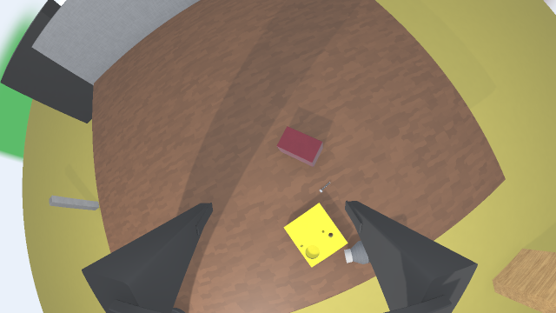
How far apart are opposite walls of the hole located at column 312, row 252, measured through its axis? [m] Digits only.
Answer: 0.032
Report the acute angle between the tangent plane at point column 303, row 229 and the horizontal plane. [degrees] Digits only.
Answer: 0
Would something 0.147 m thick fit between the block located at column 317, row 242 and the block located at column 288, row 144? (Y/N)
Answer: N
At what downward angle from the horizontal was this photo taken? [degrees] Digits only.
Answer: 72
